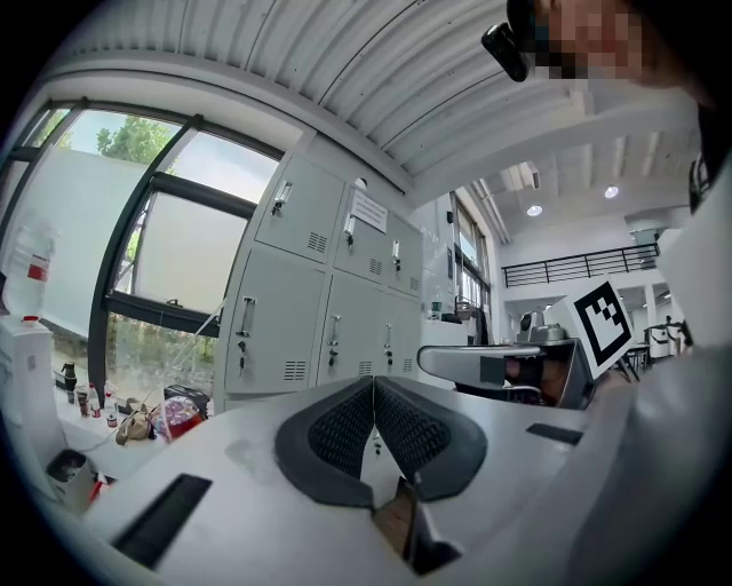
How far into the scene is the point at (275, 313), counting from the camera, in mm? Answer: Around 480 mm
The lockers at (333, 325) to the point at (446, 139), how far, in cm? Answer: Around 188.9 cm
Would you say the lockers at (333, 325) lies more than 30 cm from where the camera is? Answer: Yes
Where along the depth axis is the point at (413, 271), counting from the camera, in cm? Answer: Around 96.6 cm
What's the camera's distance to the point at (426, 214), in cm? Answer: Around 209.1 cm
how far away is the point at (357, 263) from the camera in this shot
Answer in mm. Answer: Around 716 mm
